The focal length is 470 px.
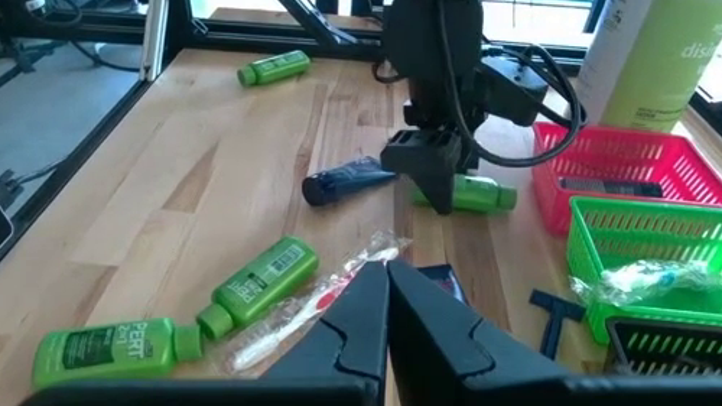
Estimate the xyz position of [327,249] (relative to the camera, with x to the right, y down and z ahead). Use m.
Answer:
(-0.029, 0.039, 0.396)

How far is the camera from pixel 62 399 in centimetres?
3.4

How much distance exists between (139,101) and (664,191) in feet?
1.928

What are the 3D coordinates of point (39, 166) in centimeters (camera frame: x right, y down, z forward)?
(-118.3, -13.3, 167.0)

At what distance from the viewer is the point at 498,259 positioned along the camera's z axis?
1.316 feet

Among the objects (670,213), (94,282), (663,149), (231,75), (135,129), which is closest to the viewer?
(94,282)

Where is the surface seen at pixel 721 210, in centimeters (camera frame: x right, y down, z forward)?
(28.8, 0.6, 38.0)

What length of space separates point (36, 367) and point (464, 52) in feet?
1.075

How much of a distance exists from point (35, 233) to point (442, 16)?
0.368 metres

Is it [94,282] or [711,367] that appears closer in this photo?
[711,367]

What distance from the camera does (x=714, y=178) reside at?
41.6 centimetres

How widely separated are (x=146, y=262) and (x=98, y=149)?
7.13 inches

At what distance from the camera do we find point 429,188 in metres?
0.404

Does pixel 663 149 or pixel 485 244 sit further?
pixel 663 149

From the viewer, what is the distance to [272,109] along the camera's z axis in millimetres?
564

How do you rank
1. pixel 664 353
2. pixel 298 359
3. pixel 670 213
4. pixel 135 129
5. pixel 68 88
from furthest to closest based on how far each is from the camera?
pixel 68 88 > pixel 135 129 > pixel 670 213 > pixel 664 353 > pixel 298 359

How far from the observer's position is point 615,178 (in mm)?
490

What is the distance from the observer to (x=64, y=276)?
0.353 meters

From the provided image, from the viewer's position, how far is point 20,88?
208.6 cm

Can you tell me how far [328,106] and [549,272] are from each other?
0.324 meters

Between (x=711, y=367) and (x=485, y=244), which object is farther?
(x=485, y=244)

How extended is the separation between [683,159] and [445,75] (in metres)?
0.297

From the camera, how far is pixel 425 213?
0.440 metres
